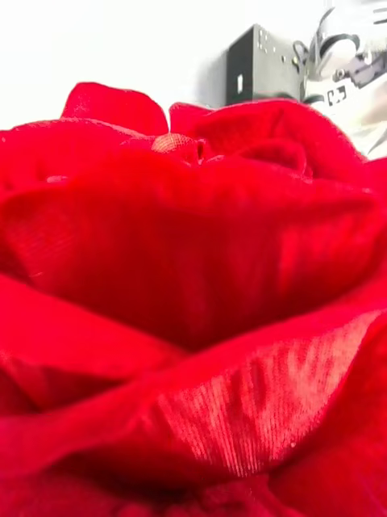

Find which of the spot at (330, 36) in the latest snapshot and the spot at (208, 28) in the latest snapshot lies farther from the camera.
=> Between the spot at (330, 36) in the latest snapshot and the spot at (208, 28) in the latest snapshot, the more distant from the lens is the spot at (208, 28) in the latest snapshot.
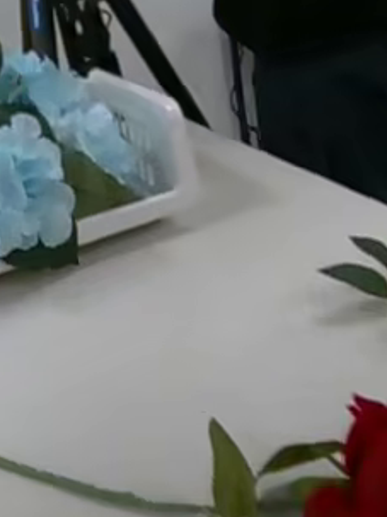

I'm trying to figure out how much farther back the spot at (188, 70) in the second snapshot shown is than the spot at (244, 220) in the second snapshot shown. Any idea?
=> The spot at (188, 70) in the second snapshot shown is more remote from the camera than the spot at (244, 220) in the second snapshot shown by 1.8 metres.
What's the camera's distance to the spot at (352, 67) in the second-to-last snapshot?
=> Seen from the camera, the spot at (352, 67) in the second-to-last snapshot lies at a depth of 1.3 metres.
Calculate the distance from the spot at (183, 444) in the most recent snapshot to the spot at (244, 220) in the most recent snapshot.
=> A straight line from the spot at (183, 444) in the most recent snapshot to the spot at (244, 220) in the most recent snapshot would be 0.3 metres long.
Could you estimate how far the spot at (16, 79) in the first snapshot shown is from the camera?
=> Seen from the camera, the spot at (16, 79) in the first snapshot shown lies at a depth of 1.0 metres.
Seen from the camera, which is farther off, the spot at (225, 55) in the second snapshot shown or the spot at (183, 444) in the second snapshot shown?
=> Of the spot at (225, 55) in the second snapshot shown and the spot at (183, 444) in the second snapshot shown, the one sitting further away is the spot at (225, 55) in the second snapshot shown.
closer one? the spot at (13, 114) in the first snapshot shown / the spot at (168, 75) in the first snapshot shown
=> Checking the spot at (13, 114) in the first snapshot shown against the spot at (168, 75) in the first snapshot shown, the one with less depth is the spot at (13, 114) in the first snapshot shown.
